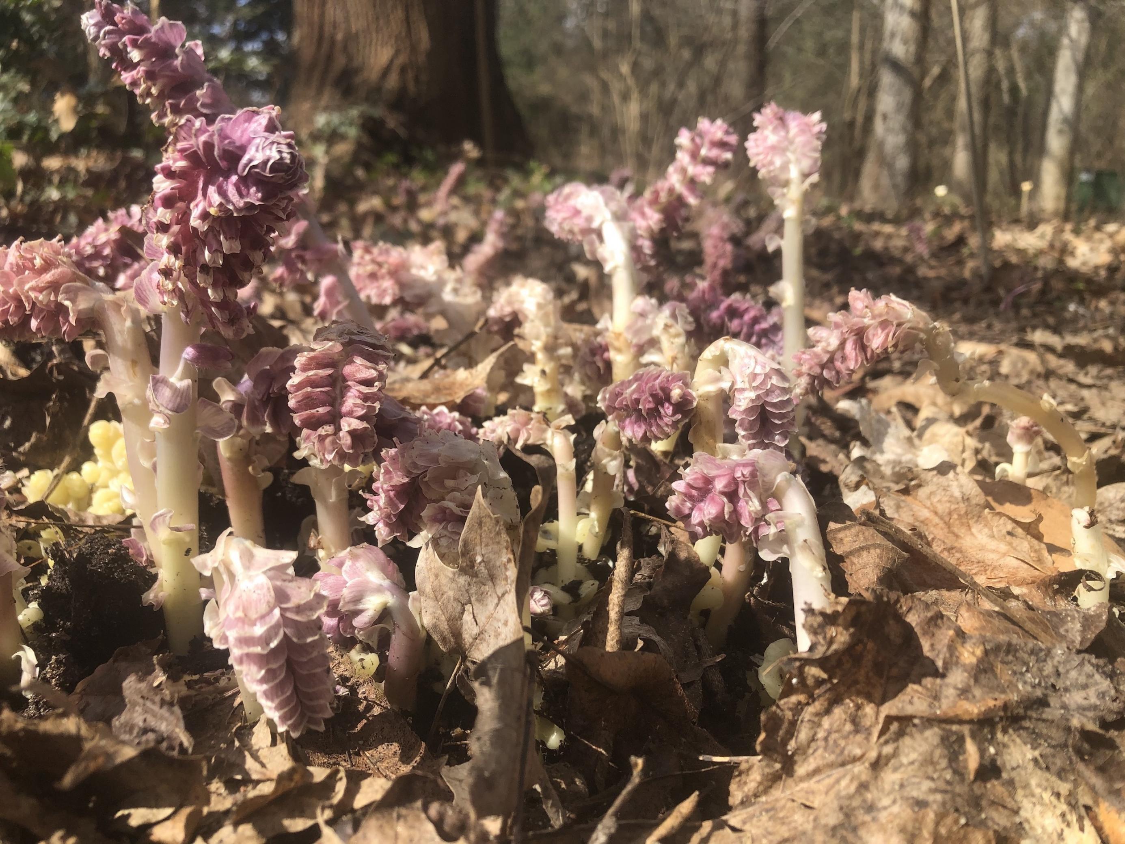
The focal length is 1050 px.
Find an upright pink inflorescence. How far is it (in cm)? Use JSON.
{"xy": [221, 212], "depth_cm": 21.5}
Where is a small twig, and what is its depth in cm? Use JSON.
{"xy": [957, 573], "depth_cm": 25.7}
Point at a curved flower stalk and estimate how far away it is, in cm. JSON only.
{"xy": [936, 342], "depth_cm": 27.7}
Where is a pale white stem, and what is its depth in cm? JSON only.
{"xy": [179, 492], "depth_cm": 25.9}
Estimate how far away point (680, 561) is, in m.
0.278
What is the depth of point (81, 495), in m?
0.320
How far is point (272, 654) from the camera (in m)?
0.213
